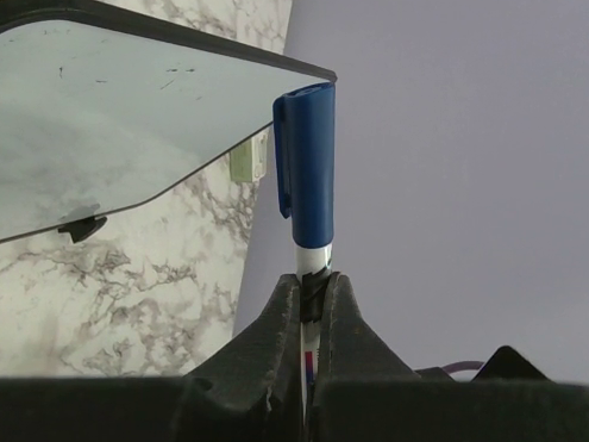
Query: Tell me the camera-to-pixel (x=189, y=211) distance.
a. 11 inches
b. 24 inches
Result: b
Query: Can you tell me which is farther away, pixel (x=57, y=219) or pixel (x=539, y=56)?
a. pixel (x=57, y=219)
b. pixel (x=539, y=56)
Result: b
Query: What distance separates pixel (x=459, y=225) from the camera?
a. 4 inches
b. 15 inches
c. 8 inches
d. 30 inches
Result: d
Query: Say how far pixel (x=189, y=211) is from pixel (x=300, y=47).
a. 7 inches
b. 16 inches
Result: b
